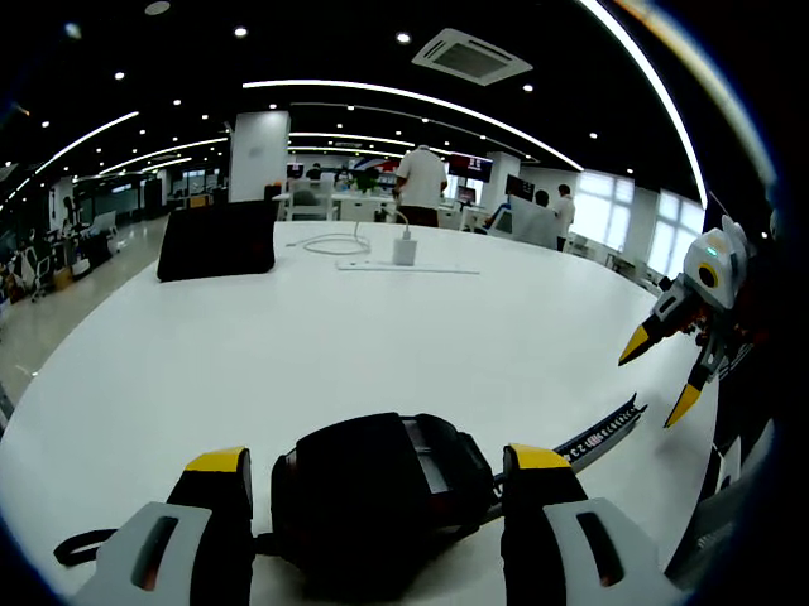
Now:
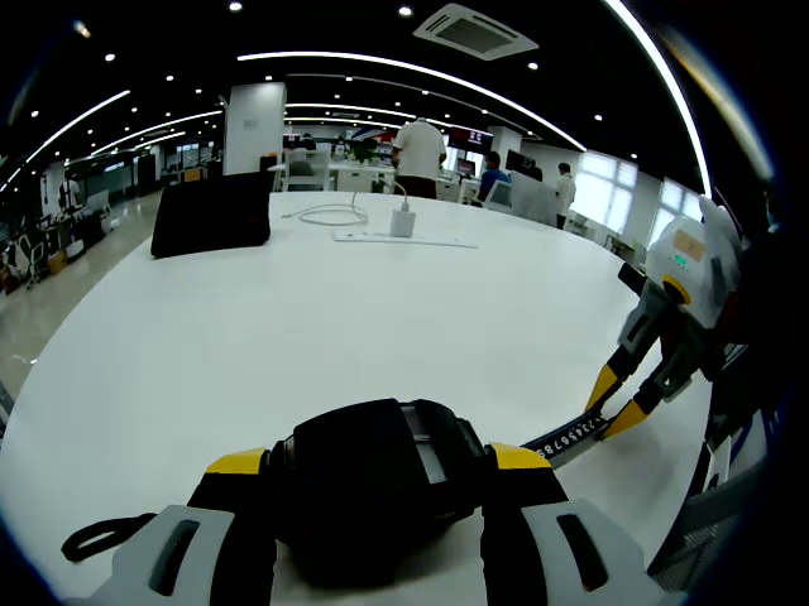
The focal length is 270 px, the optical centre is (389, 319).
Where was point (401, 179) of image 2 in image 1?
[403, 209]
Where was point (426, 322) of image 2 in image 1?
[428, 346]
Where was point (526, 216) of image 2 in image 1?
[527, 240]
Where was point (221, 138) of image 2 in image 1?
[227, 165]
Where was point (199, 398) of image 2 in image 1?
[202, 416]
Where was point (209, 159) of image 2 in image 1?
[214, 186]
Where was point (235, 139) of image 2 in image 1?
[240, 167]
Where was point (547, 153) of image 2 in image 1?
[546, 175]
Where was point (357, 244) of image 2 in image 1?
[360, 272]
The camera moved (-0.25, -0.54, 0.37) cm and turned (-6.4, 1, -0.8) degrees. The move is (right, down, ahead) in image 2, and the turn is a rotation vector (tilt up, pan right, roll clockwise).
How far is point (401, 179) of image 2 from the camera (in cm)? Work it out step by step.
Same point in image 1: (403, 209)
Lens distortion: too large to triangulate
Depth ≈ 275.1 cm
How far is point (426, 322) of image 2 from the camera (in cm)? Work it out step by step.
Same point in image 1: (428, 346)
Lens distortion: small
Without the rotation = (428, 346) rotated by (6.4, -1, 0.8) degrees = (423, 316)
Parallax in y = 316 - 322 = -6 px, too small to triangulate
Depth ≈ 27.5 cm
